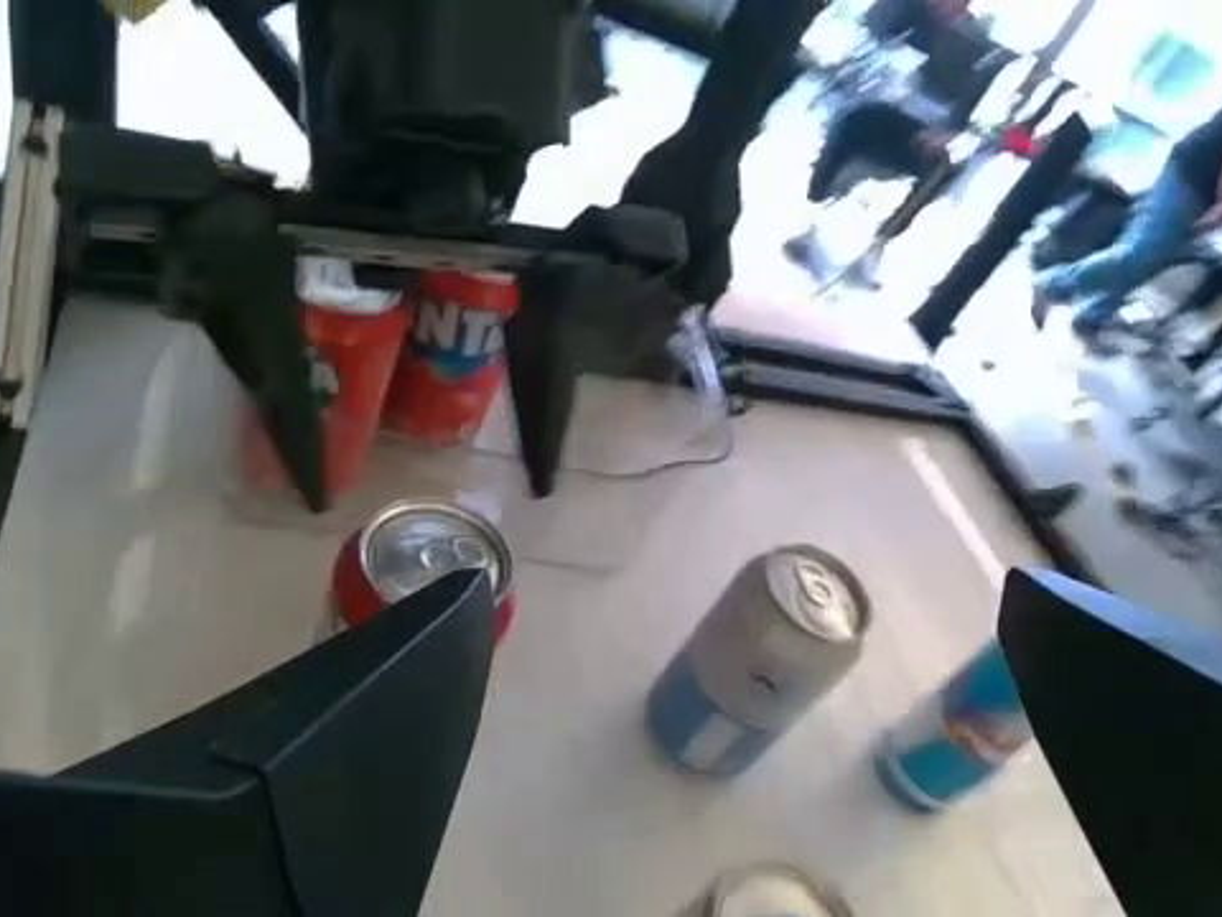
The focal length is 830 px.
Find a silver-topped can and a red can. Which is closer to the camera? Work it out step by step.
Silver-topped can: pixel (775, 645), depth ≈ 34.1 cm
Red can: pixel (451, 368), depth ≈ 44.4 cm
Depths: 34.1 < 44.4
Closer to the camera: silver-topped can
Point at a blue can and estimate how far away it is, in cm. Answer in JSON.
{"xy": [961, 734], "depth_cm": 42.0}
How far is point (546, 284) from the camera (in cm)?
27.2
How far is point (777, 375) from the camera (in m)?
0.733
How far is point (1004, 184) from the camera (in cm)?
267.7
